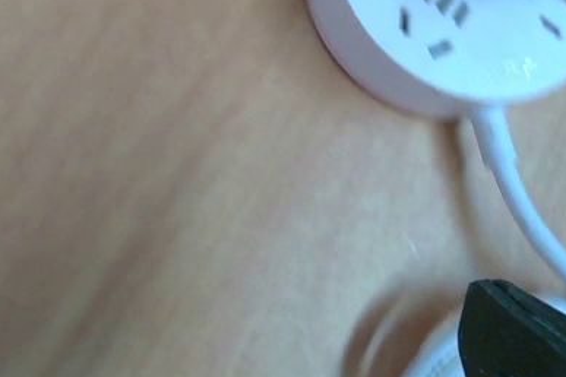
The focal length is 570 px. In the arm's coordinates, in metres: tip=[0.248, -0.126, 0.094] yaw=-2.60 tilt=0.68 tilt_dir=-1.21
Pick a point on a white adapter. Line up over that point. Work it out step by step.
White adapter: at (436, 24)
Spot straight below the gripper: (181, 273)
Offset right in the image ≈ 0.075 m
Offset up in the image ≈ 0.076 m
Image right, in the arm's axes = (cos(yaw), sin(yaw)) = (cos(-2.60), sin(-2.60)) = (-0.857, -0.516)
Image up, in the arm's axes = (-sin(yaw), cos(yaw)) = (0.516, -0.857)
Move = offset right · image right + offset up · image up = 0.075 · (-0.857, -0.516) + 0.076 · (0.516, -0.857) = (-0.025, -0.104) m
Target = tip + move = (0.248, -0.126) + (-0.025, -0.104) = (0.223, -0.230) m
Distance to move = √((-0.025)² + (-0.104)²) = 0.107 m
Lined up already (within 0.02 m)? 0.107 ≥ 0.02, so no
